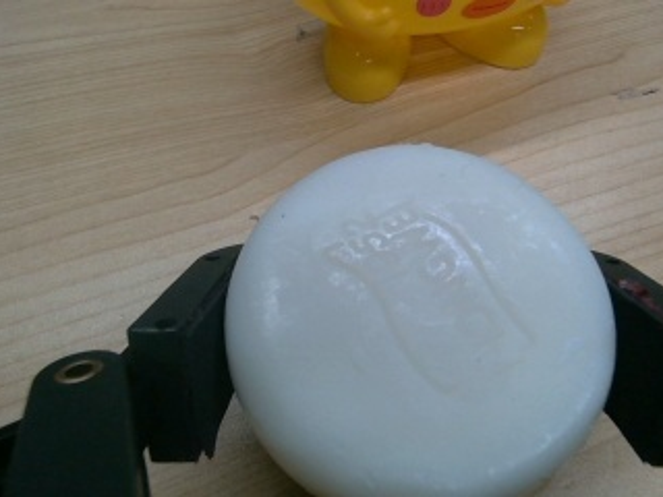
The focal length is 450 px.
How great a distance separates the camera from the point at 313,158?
0.151 m

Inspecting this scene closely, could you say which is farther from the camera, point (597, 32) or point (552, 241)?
point (597, 32)

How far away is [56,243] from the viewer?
0.454 feet

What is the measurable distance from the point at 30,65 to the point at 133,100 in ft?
0.151

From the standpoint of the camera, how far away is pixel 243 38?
0.180 meters

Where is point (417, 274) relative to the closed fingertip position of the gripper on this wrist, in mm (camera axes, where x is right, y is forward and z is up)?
(-4, -43, 2)

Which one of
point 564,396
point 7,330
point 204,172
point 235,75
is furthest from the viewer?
point 235,75

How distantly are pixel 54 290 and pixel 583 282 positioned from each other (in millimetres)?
134

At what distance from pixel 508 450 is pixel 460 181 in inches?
1.64

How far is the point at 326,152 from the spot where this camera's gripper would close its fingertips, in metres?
0.060

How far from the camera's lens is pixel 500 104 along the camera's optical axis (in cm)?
16.1

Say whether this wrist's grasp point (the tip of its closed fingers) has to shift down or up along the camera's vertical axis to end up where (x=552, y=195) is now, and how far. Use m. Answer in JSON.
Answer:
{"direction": "up", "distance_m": 0.024}

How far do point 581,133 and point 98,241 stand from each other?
16.4cm

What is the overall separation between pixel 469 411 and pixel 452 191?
0.034 m

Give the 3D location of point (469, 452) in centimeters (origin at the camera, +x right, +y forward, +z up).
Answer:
(1.9, 6.0, -2.8)

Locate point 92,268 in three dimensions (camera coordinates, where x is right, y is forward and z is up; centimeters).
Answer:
(-6.9, 13.4, -0.6)

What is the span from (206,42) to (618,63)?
164 mm

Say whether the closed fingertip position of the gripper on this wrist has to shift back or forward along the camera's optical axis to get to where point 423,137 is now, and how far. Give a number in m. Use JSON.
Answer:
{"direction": "forward", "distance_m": 0.043}

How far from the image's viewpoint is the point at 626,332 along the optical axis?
0.072 meters

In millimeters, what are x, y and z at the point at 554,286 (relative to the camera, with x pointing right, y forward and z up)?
(35, 67, -6)

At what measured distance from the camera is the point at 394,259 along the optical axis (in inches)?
2.73

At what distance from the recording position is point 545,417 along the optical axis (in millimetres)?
62

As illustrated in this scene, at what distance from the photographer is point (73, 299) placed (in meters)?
0.130

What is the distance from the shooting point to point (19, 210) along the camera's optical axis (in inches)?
5.68

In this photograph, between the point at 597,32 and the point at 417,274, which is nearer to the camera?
the point at 417,274

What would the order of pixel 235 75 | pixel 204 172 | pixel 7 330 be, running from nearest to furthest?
1. pixel 7 330
2. pixel 204 172
3. pixel 235 75

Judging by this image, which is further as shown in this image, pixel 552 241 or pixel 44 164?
pixel 44 164
